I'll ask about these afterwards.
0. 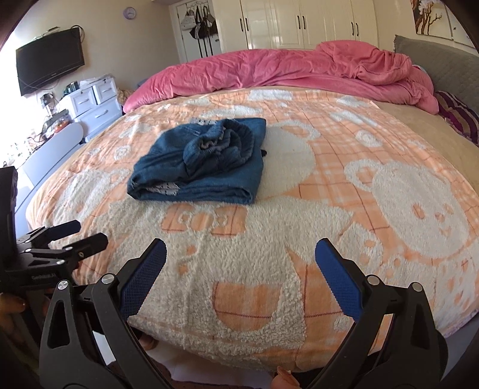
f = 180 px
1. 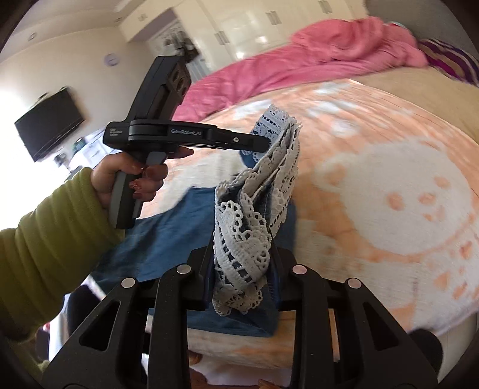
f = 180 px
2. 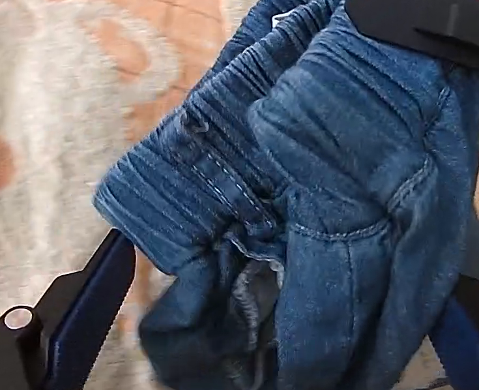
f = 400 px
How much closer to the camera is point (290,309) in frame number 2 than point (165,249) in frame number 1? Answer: 6.0 inches
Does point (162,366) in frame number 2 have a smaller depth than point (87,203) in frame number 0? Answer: yes
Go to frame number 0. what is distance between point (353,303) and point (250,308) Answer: 3.8 inches
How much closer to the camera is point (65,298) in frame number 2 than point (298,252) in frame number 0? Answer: 2.8 inches
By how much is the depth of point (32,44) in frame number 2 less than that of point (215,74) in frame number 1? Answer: 25.2 inches
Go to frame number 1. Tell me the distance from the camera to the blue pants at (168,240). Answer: 10.6 inches
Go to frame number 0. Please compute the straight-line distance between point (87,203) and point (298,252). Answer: 14.0 inches
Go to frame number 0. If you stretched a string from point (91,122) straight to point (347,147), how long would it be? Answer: 67.1 inches
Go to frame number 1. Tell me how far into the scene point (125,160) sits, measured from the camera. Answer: 6.3 inches
